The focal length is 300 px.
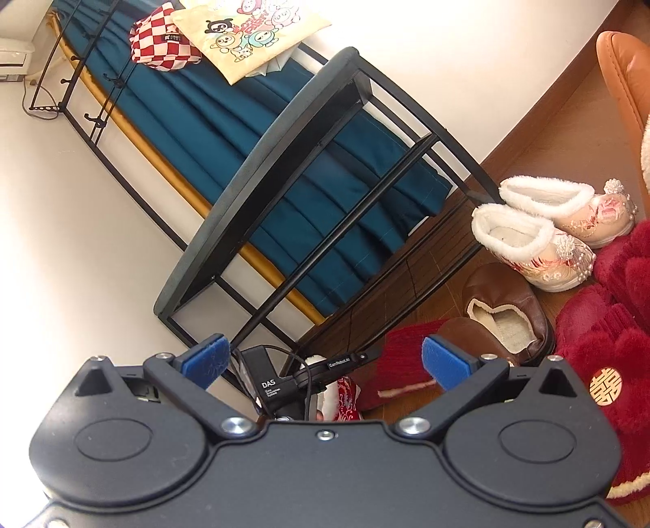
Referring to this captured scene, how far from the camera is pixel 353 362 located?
34.8 centimetres

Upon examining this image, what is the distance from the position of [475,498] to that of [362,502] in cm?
1.8

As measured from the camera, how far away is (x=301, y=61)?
78.6 cm

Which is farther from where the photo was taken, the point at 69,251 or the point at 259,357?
the point at 69,251

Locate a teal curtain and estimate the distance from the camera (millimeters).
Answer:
(317, 181), 852 millimeters

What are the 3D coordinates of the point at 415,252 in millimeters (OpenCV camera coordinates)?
(248, -30, 818)

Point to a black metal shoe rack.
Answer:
(290, 164)

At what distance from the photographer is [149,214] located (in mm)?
967

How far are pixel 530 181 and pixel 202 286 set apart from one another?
900 millimetres

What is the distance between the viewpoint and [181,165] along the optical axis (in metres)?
0.890

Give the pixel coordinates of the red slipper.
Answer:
[406, 362]

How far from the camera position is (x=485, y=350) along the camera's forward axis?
0.904ft

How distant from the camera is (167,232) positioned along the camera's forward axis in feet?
3.209

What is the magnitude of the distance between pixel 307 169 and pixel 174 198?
0.512 metres

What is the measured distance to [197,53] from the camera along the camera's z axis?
0.714 m

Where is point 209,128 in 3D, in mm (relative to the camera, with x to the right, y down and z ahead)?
(-364, -423, 835)

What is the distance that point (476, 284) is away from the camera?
433mm

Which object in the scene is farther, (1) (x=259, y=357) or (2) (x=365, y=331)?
(2) (x=365, y=331)

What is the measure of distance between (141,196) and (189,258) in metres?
0.568

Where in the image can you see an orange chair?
(626, 77)

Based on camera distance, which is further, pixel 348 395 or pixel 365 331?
pixel 365 331
